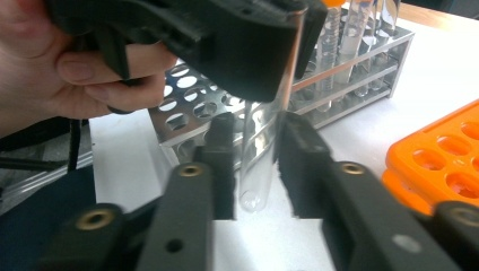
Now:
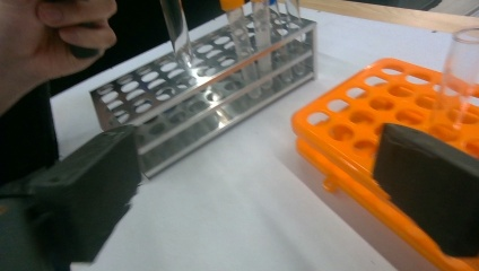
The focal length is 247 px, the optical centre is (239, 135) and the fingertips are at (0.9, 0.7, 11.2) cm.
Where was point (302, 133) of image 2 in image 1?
[400, 170]
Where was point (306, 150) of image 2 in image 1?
[393, 185]
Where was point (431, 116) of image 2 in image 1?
out of view
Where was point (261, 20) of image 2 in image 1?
[354, 24]
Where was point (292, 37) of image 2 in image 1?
[382, 49]
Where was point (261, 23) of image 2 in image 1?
[353, 27]
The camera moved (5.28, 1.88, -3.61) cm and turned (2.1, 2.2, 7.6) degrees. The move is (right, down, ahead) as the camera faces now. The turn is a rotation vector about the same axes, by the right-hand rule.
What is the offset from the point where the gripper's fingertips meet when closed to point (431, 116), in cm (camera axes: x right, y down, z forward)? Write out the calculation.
Same point in image 1: out of view, so can't triangulate
Depth ≈ 16.5 cm
Right of the camera ≈ 13.0 cm
Down from the camera ≈ -1.3 cm
From the fingertips = (right, down, depth) - fingertips = (13.0, -1.3, 16.5) - (0.9, 0.7, 11.2) = (12.1, -2.0, 5.3) cm
Between the fingers? no
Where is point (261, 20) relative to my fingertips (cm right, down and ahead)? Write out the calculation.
Same point in image 1: (354, 24)
Lens distortion: small
Without the rotation = (354, 24) rotated by (-2.1, -2.2, -7.6) degrees = (326, 23)
Disparity in x = 326 - 261 = 65 px
Pixels from centre = 326 - 239 = 87 px
Depth = (focal length * move right - pixels from centre * move ahead) / disparity = (247 * 5.28 - 87 * (-3.61)) / 65 = (1304.16 - (-314.07)) / 65 = 1618.23 / 65 = 24.9 cm
Right of the camera = (x - centre x) * depth / focal length = (261 - 239) * 24.9 / 247 = 2.2 cm
Down from the camera = (y - centre y) * depth / focal length = (20 - 135) * 24.9 / 247 = -11.6 cm
From the fingertips = (right, down, depth) - fingertips = (2.2, -11.6, 24.9) - (0.9, 0.7, 11.2) = (1.3, -12.3, 13.7) cm
Between the fingers? no
